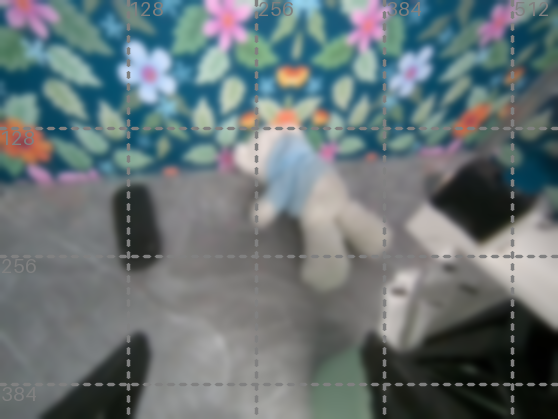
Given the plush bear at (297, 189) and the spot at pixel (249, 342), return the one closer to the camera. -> spot at pixel (249, 342)
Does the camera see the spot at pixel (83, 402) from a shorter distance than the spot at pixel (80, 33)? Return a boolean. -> True
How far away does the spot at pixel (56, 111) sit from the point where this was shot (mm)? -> 361
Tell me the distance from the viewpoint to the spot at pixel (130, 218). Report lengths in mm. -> 368
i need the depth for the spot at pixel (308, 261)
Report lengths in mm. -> 362
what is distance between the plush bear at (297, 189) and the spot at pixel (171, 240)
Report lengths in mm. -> 232
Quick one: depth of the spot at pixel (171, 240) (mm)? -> 394
